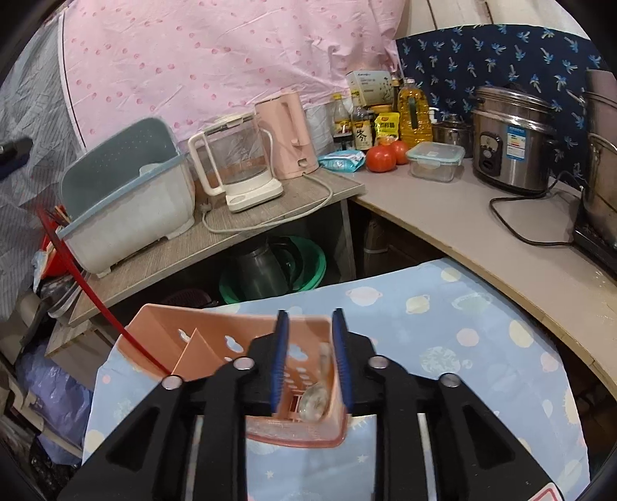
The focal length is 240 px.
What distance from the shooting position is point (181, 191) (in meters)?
0.481

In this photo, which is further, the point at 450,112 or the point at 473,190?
the point at 450,112

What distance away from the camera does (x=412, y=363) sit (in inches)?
9.42

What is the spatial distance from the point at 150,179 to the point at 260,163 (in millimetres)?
292

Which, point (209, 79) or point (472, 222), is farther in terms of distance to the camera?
point (209, 79)

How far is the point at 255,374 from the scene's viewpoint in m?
0.075

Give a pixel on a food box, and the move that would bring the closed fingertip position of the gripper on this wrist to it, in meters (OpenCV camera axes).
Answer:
(436, 160), offset (0.305, -0.277, 0.359)

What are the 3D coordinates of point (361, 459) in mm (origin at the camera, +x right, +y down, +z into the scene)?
(50, 195, 167)

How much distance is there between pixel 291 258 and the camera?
28.21 inches

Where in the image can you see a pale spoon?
[318,393]

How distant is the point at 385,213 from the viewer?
1.539 feet

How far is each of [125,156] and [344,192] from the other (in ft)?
2.127

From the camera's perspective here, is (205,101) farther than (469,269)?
Yes

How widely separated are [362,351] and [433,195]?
50.6 centimetres

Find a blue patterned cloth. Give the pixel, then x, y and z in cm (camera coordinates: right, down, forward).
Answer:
[444,332], at (17.1, 9.3, 26.2)

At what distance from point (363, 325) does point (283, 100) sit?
557 millimetres

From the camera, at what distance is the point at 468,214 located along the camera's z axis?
396 mm

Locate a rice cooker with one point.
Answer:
(513, 139)

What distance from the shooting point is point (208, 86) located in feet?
1.820

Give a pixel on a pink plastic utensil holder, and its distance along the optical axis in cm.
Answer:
(231,347), 19.8 cm

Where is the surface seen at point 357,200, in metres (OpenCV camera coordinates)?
(0.111, -0.138, 0.544)

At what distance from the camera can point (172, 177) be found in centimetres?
44.9
